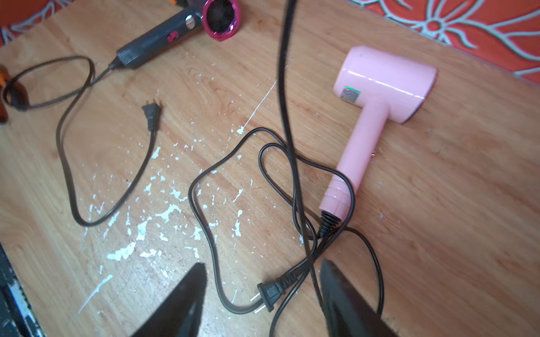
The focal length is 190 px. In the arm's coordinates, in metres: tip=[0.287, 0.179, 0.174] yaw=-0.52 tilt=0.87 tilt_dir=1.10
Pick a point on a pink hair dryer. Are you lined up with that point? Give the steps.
Pink hair dryer: at (383, 82)
Spot straight below the gripper: (271, 260)
Error right in the image ≈ 0.153 m
Error up in the image ≈ 0.206 m
Image right, in the arm's axes = (cos(yaw), sin(yaw)) = (cos(-0.52), sin(-0.52)) = (0.868, -0.497)
Image up, in the arm's axes = (-sin(yaw), cos(yaw)) = (0.497, 0.868)
Move = error right * image right + error up * image up = 0.153 * (0.868, -0.497) + 0.206 * (0.497, 0.868) = (0.235, 0.103) m
Target = tip + move = (0.287, 0.179) + (0.235, 0.103) = (0.522, 0.282) m
Length of the move = sqrt(0.235^2 + 0.103^2) = 0.257 m
Lined up (within 0.02 m)? 0.257 >= 0.02, so no
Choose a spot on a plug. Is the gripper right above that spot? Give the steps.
Plug: at (152, 109)
Spot straight below the gripper: (271, 260)
Error right in the image ≈ -0.200 m
Error up in the image ≈ 0.214 m
Image right, in the arm's axes = (cos(yaw), sin(yaw)) = (cos(-0.52), sin(-0.52)) = (0.868, -0.497)
Image up, in the arm's axes = (-sin(yaw), cos(yaw)) = (0.497, 0.868)
Move = error right * image right + error up * image up = -0.200 * (0.868, -0.497) + 0.214 * (0.497, 0.868) = (-0.067, 0.285) m
Target = tip + move = (0.287, 0.179) + (-0.067, 0.285) = (0.220, 0.464) m
Length of the move = sqrt((-0.067)^2 + 0.285^2) = 0.293 m
Lined up (within 0.02 m)? 0.293 >= 0.02, so no
